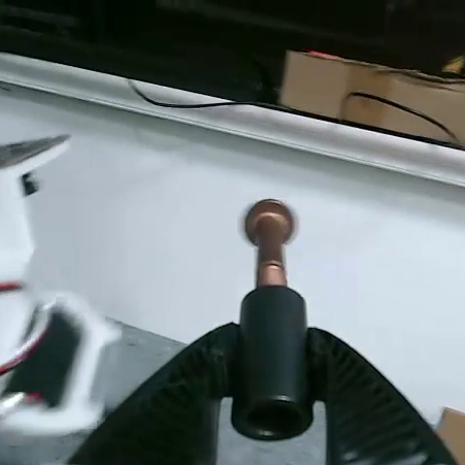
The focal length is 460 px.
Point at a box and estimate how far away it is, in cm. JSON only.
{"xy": [320, 82], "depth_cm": 44.1}
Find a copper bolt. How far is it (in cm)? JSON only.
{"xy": [269, 221], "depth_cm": 14.5}
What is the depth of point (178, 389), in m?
0.098
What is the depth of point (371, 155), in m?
0.431
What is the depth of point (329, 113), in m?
0.442
